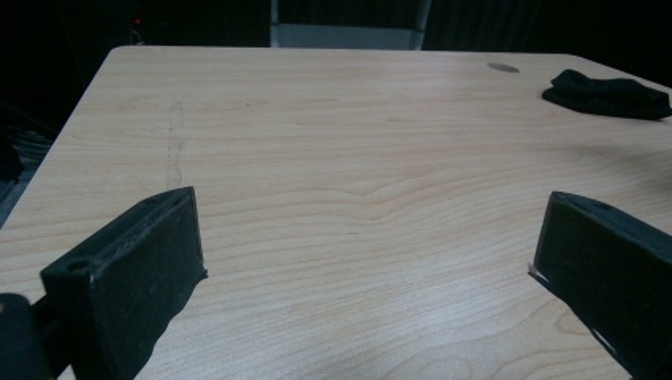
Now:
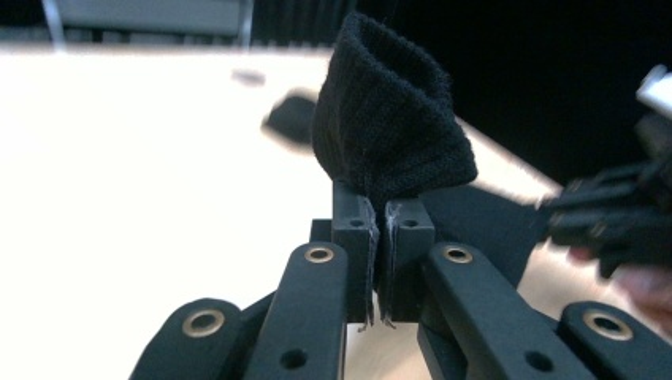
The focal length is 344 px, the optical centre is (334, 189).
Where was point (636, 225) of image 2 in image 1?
out of view
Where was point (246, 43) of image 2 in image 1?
hidden
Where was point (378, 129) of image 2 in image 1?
moved
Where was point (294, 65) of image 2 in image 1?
[533, 65]
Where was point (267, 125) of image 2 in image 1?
[547, 100]
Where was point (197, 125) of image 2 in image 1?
[496, 97]
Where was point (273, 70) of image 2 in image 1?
[520, 67]
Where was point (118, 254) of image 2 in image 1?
[508, 157]
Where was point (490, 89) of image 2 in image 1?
out of view
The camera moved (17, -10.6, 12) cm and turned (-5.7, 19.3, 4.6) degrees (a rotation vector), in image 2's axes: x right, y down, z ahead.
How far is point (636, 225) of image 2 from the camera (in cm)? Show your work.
Same point in image 1: out of view, so can't triangulate
Estimated depth ≈ 17.7 cm
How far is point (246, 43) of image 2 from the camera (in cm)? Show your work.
Same point in image 1: hidden, so can't triangulate
Estimated depth ≈ 165.1 cm
